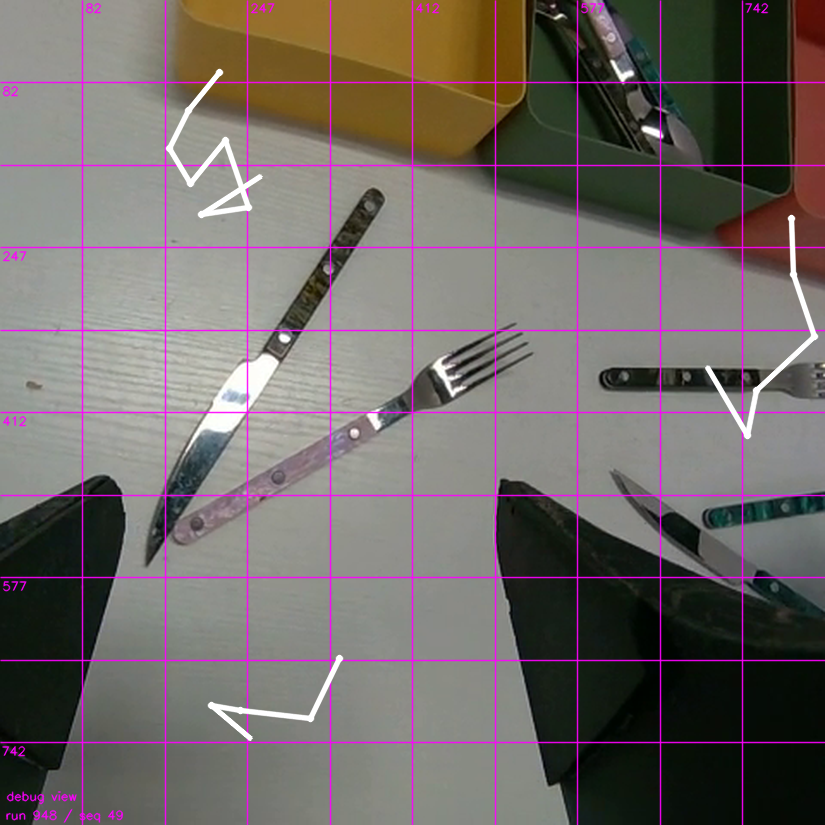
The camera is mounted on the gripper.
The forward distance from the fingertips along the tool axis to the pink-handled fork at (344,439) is 138 mm.
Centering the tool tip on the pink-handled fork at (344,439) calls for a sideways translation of 12 mm right.
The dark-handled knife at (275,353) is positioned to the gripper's left.
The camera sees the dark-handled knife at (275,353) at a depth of 352 mm.
